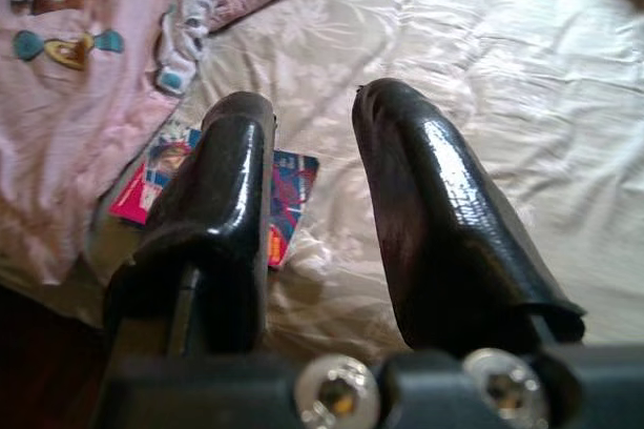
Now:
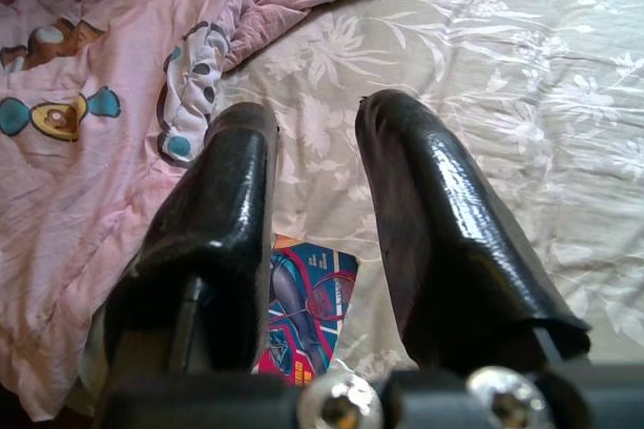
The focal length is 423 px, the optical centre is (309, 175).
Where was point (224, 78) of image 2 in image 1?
[210, 36]
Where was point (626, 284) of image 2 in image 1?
[523, 187]
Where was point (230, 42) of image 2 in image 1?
[216, 7]
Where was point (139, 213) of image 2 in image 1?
[137, 127]
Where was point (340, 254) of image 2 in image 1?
[305, 158]
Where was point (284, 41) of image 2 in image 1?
[262, 12]
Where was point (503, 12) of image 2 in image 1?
[444, 2]
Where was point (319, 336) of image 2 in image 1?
[287, 214]
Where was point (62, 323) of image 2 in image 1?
[71, 204]
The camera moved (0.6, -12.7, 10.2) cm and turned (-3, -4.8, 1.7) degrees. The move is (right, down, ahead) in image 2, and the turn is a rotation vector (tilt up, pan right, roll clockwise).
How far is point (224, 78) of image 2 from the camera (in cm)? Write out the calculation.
In image 1: (210, 36)
Lens distortion: small
Without the rotation = (210, 36) rotated by (3, 4.8, -1.7) degrees = (241, 16)
Shift in y = 16 - 78 = -62 px
Pixels from centre = 16 - 175 = -159 px
Depth = (focal length × move down - pixels from centre × move ahead) / shift = (423 × (-12.7) - (-159) × 10.2) / (-62) = (-5372.1 - (-1621.8)) / (-62) = -3750.3 / (-62) = 60.5 cm
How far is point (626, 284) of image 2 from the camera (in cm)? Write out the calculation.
In image 1: (523, 187)
Lens distortion: small
Without the rotation = (523, 187) rotated by (3, 4.8, -1.7) degrees = (570, 158)
Shift in y = 158 - 284 = -126 px
Pixels from centre = 158 - 175 = -17 px
Depth = (focal length × move down - pixels from centre × move ahead) / shift = (423 × (-12.7) - (-17) × 10.2) / (-126) = (-5372.1 - (-173.4)) / (-126) = -5198.7 / (-126) = 41.3 cm
